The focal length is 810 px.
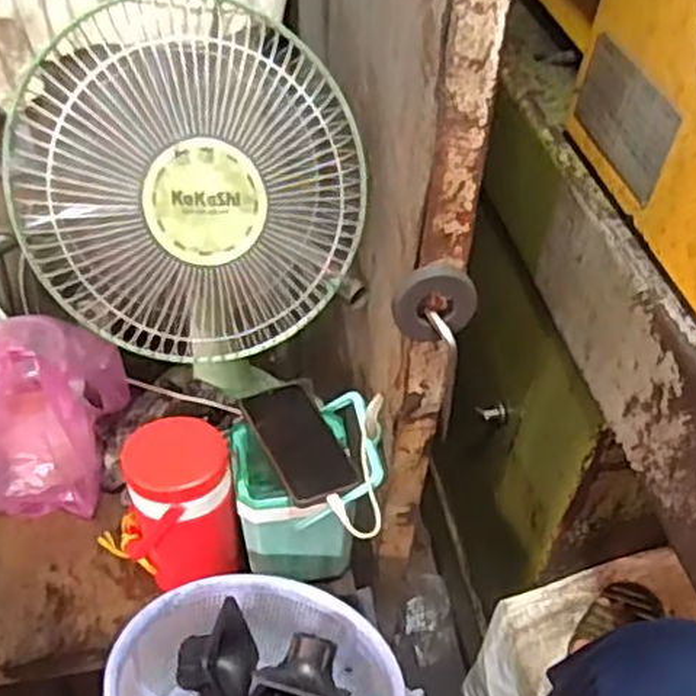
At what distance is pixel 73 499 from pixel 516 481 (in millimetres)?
559

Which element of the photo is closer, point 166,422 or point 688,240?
point 688,240

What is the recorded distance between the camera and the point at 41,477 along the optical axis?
973 mm

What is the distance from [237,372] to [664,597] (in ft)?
2.020

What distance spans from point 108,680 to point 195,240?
411 millimetres

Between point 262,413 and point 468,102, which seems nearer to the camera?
point 468,102

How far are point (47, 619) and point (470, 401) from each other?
0.690 metres

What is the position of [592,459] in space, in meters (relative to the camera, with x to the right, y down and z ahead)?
(0.267, 0.123, 0.869)

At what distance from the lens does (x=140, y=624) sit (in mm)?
744

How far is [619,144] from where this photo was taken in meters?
0.812

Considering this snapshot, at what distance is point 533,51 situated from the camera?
1.101 meters

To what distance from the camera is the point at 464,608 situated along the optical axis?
1.317 metres

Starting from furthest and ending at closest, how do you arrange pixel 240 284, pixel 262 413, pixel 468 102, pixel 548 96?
pixel 262 413, pixel 548 96, pixel 240 284, pixel 468 102

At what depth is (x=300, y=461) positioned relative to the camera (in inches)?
47.14

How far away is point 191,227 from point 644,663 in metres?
0.555

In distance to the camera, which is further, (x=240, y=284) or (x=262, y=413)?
(x=262, y=413)

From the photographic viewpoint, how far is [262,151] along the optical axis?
2.831ft

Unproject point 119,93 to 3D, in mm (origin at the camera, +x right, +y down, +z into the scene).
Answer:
(-202, -221, 777)

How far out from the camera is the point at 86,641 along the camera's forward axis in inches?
34.45

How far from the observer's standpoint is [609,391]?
2.615 feet

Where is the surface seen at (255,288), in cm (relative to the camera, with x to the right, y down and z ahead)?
(-10.0, -6.0, 90.9)

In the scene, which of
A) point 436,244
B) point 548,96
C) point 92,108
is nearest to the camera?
point 436,244

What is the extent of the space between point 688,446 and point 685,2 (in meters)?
0.363
